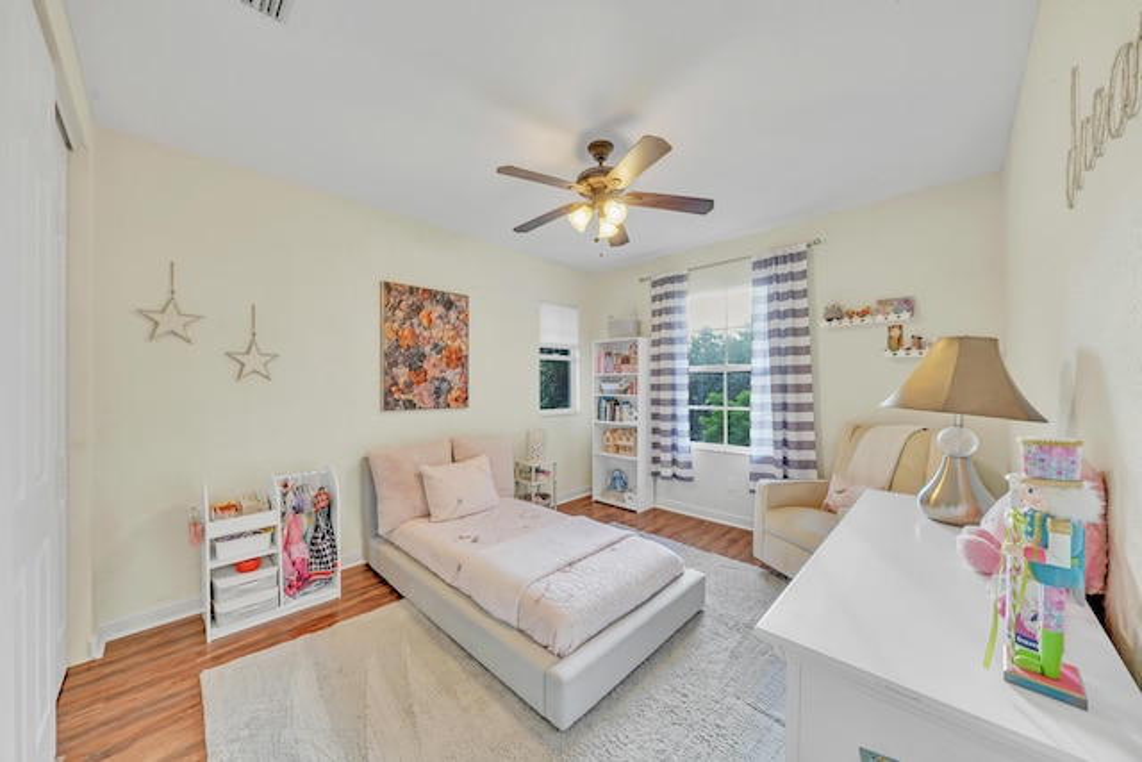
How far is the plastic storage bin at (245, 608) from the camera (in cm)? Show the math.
Endpoints: (212, 616), (278, 597)
Actual span ≈ 36.2 cm
Span in the image = √((278 - 212)² + (616 - 597)²) = 69 px
Focal length ≈ 420 px
Depth = focal length × actual span / span in the image = 420 × 36.2 / 69 = 220.3 cm
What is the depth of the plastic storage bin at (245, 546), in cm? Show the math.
Endpoints: (210, 553), (272, 540)
Actual span ≈ 33.5 cm
Span in the image = √((272 - 210)² + (553 - 540)²) = 63 px
Depth = focal length × actual span / span in the image = 420 × 33.5 / 63 = 223.3 cm
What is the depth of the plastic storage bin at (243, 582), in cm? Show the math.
Endpoints: (211, 587), (277, 571)
Actual span ≈ 35.9 cm
Span in the image = √((277 - 211)² + (587 - 571)²) = 68 px
Depth = focal length × actual span / span in the image = 420 × 35.9 / 68 = 221.7 cm
